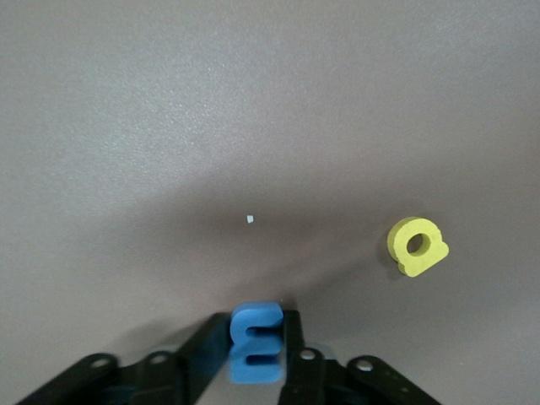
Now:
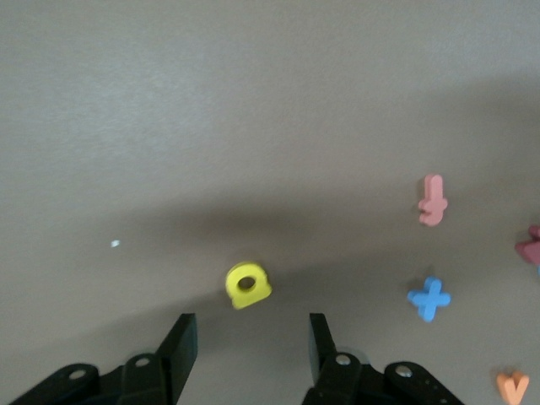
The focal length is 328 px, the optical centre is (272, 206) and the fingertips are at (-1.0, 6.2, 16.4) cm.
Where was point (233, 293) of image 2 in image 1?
[403, 258]
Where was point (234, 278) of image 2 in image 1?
[402, 239]
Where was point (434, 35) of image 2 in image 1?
out of view
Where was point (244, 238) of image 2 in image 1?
[403, 187]
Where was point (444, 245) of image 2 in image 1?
out of view
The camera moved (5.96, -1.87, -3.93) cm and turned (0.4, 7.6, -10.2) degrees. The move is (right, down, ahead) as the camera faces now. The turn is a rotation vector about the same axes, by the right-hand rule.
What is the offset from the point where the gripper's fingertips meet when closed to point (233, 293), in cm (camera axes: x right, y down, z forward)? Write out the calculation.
Same point in image 1: (403, 258)
Lens distortion: small
Corrected for the turn = (403, 258) rotated by (-0.4, -7.6, 10.2) degrees = (344, 276)
Parallax in x = 344 - 233 = 111 px
Pixels from centre = 344 - 272 = 72 px
Depth = (focal length * move right - pixels from centre * move ahead) / parallax = (328 * 5.96 - 72 * (-3.93)) / 111 = (1954.88 - (-282.96)) / 111 = 2237.84 / 111 = 20.2 cm
Right of the camera = (x - centre x) * depth / focal length = (233 - 272) * 20.2 / 328 = -2.4 cm
Down from the camera = (y - centre y) * depth / focal length = (293 - 206) * 20.2 / 328 = 5.4 cm
From the fingertips = (right, down, depth) - fingertips = (-2.4, 5.4, 20.2) - (-1.0, 6.2, 16.4) = (-1.4, -0.8, 3.8) cm
Would closing now pinch that exact spot? no
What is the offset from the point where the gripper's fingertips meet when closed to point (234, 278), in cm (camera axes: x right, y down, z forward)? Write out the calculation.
Same point in image 1: (402, 239)
Lens distortion: small
Corrected for the turn = (402, 239) rotated by (-0.4, -7.6, 10.2) degrees = (347, 258)
Parallax in x = 347 - 234 = 113 px
Pixels from centre = 347 - 272 = 75 px
Depth = (focal length * move right - pixels from centre * move ahead) / parallax = (328 * 5.96 - 75 * (-3.93)) / 113 = (1954.88 - (-294.75)) / 113 = 2249.63 / 113 = 19.9 cm
Right of the camera = (x - centre x) * depth / focal length = (234 - 272) * 19.9 / 328 = -2.3 cm
Down from the camera = (y - centre y) * depth / focal length = (278 - 206) * 19.9 / 328 = 4.4 cm
From the fingertips = (right, down, depth) - fingertips = (-2.3, 4.4, 19.9) - (-1.0, 6.2, 16.4) = (-1.3, -1.8, 3.5) cm
Would closing now pinch that exact spot? no
